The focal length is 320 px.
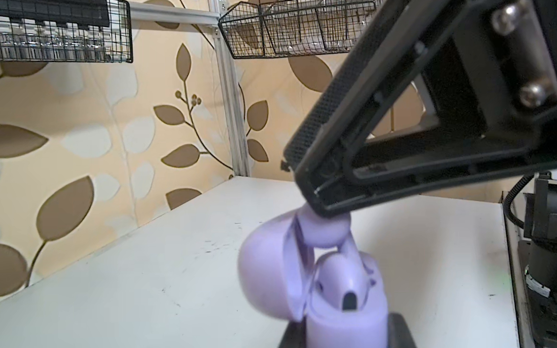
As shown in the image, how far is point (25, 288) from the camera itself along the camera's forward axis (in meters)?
0.637

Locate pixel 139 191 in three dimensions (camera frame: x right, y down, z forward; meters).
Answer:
(-0.286, 0.031, 0.777)

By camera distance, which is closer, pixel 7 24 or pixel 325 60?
pixel 7 24

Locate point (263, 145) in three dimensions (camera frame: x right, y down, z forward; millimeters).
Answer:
(-35, -82, 966)

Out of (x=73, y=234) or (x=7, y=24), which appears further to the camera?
(x=73, y=234)

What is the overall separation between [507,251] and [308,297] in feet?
1.655

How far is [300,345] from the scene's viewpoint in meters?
0.079

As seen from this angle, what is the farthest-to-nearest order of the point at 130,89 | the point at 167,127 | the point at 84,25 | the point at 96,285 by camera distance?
the point at 167,127 → the point at 130,89 → the point at 96,285 → the point at 84,25

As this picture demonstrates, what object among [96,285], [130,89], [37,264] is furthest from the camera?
[130,89]

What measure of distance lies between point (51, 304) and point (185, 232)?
0.686 ft

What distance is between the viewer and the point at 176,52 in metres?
0.813

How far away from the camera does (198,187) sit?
902 mm

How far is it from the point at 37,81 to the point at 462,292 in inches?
28.62

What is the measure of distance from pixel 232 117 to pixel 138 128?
10.44 inches

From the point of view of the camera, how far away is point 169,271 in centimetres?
57.6

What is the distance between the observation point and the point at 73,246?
0.686 metres

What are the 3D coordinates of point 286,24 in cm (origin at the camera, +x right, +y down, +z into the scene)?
(2.2, -32.5, 73.3)

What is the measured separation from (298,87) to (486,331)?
0.662 m

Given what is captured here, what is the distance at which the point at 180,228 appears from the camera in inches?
28.19

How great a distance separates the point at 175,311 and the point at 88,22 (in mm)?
392

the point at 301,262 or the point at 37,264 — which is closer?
the point at 301,262

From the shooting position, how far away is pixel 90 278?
0.603 metres

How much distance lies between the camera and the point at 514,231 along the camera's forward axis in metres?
0.483
